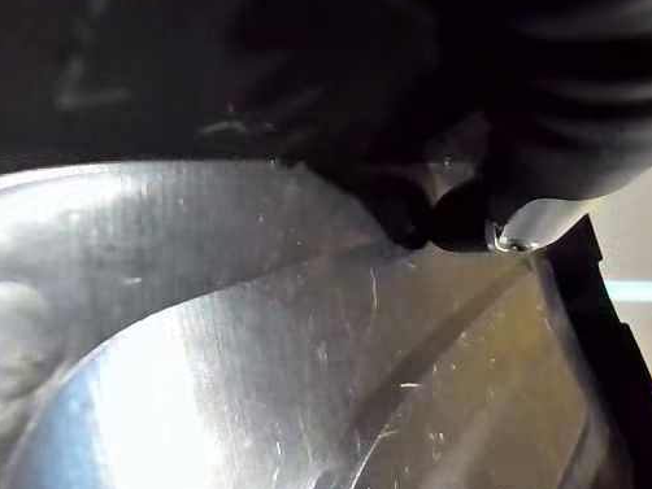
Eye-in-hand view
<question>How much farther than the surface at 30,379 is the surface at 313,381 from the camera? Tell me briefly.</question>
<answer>0.021 m farther.</answer>
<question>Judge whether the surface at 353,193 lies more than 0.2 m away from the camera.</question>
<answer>nope</answer>
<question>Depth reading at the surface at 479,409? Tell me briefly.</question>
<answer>Roughly 0.134 m from the viewpoint.</answer>
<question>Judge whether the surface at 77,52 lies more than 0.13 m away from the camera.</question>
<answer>nope</answer>
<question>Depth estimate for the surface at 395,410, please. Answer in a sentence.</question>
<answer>The camera is 0.110 m from the surface at 395,410.</answer>
